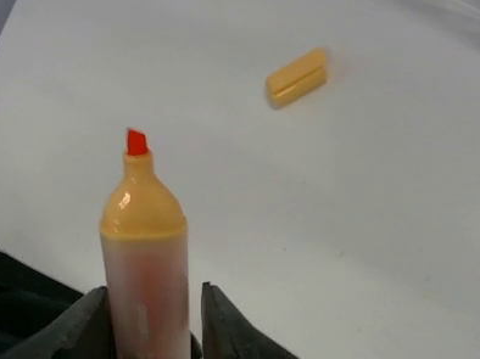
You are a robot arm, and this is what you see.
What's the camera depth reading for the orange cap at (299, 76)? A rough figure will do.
32 centimetres
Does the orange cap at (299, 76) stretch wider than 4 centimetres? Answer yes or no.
no
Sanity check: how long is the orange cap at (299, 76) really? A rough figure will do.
4 centimetres
